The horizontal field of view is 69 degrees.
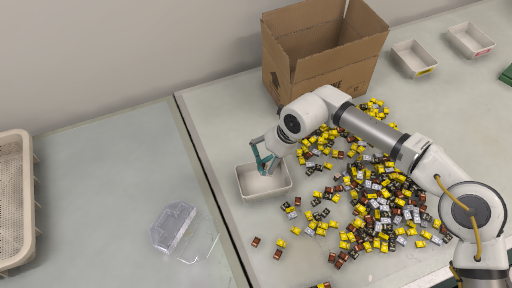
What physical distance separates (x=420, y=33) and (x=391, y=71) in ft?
0.876

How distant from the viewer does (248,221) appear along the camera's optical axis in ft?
3.425

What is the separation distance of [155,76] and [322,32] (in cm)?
59.6

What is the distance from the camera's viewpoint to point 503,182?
110.5 centimetres

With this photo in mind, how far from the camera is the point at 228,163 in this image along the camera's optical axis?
115.4cm

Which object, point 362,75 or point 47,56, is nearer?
point 47,56

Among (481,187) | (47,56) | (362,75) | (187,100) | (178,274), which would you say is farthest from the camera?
(187,100)

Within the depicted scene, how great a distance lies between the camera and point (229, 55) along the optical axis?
1.332 meters

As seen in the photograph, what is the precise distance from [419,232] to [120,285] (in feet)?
2.661

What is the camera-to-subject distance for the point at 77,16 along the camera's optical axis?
1.009m

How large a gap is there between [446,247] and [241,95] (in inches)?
31.07

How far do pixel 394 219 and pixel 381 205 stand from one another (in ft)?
0.166

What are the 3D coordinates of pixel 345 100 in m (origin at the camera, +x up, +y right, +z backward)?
(0.092, 0.188, -0.778)

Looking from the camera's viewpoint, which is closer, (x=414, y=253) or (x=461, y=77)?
(x=414, y=253)

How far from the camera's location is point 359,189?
1.084 m

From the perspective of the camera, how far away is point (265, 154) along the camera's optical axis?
3.842ft

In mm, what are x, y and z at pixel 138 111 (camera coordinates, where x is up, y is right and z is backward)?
(112, -406, -1277)

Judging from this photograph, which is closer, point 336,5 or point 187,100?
point 336,5

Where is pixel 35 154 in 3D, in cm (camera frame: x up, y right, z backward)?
(-3.4, -70.4, -118.1)

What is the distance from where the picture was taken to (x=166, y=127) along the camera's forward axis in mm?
1236

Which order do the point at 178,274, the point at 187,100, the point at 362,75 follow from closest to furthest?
the point at 178,274 → the point at 362,75 → the point at 187,100

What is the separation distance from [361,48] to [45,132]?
3.551 ft

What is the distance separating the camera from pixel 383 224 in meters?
1.009
